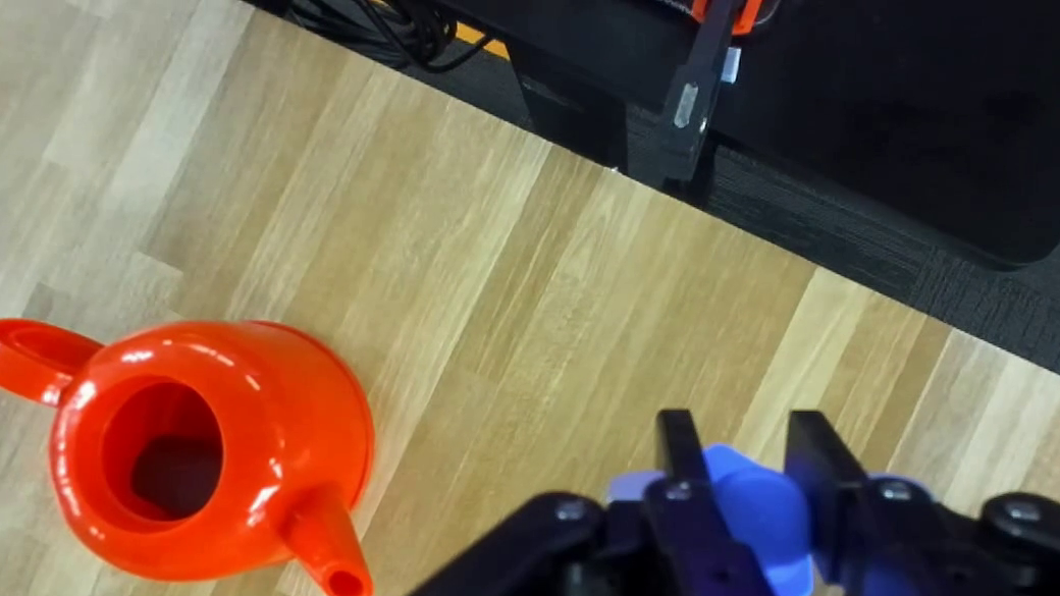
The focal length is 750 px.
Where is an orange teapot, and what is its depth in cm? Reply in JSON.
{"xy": [275, 429], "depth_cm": 28.2}
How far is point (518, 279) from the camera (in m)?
0.36
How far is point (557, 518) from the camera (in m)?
0.12
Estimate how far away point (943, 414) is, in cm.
34.4
